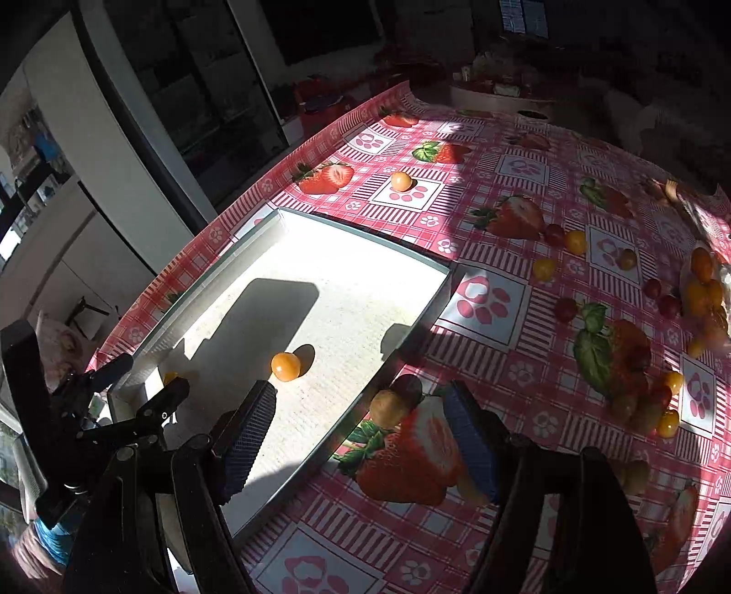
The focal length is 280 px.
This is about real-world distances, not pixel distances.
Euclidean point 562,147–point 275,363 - 53 cm.
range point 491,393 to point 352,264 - 16 cm.
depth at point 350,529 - 14 cm.
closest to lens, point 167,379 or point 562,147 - Point 167,379.
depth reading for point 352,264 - 25 cm.
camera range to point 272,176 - 32 cm.
